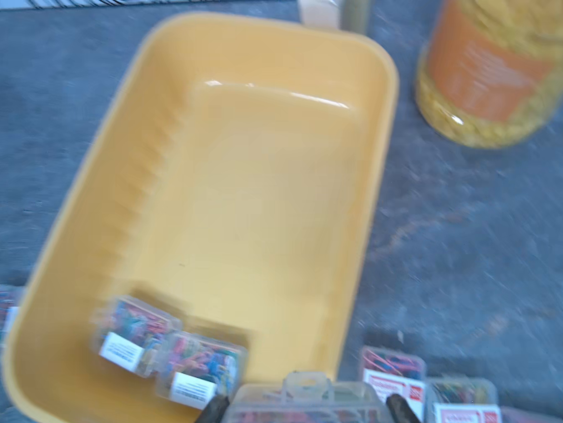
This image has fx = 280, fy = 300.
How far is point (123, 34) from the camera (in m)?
0.380
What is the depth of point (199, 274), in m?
0.284
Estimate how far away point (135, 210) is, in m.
0.295
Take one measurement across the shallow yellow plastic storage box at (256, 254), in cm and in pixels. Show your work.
Real size: about 25.3 cm
Edge pixels: (73, 184), (356, 293)
Size in pixels = sqrt((356 - 73)^2 + (293 - 184)^2) = 303 px
